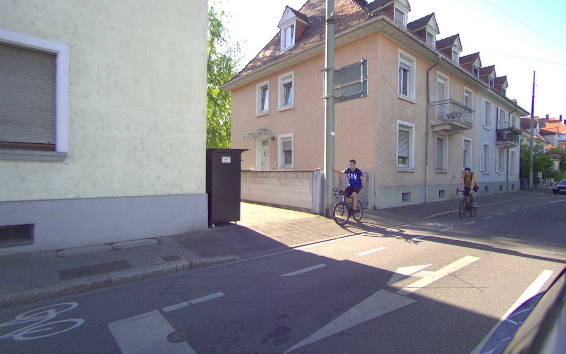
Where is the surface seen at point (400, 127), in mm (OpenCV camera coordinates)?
(5642, -2047, 13624)

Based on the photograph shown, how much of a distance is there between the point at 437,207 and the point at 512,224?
3492 millimetres

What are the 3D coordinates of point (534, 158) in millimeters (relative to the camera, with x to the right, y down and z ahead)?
(26918, -1567, 30921)

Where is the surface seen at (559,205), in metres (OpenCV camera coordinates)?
(14.66, 1.59, 15.33)

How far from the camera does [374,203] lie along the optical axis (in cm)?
1201

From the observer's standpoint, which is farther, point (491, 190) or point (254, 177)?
point (491, 190)

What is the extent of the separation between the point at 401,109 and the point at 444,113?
5.35m

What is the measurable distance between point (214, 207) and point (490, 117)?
23813 millimetres

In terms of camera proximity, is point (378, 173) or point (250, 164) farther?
point (250, 164)

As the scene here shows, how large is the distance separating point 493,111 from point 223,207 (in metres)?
23.7

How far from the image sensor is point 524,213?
11798mm

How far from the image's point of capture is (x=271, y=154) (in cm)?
1744

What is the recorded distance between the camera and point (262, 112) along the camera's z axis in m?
18.0

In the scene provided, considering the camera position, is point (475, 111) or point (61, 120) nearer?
point (61, 120)

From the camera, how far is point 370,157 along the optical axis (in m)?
12.4

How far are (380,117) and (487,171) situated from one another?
1439 centimetres

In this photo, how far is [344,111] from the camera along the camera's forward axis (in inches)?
526

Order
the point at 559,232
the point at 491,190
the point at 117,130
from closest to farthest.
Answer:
the point at 117,130
the point at 559,232
the point at 491,190

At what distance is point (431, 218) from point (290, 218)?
5.47 metres

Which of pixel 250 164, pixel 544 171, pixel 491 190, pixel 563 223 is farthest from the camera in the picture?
pixel 544 171

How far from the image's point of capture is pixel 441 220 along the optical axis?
32.7 feet

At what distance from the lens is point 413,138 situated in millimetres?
14277

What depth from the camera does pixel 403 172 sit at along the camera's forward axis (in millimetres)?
13589
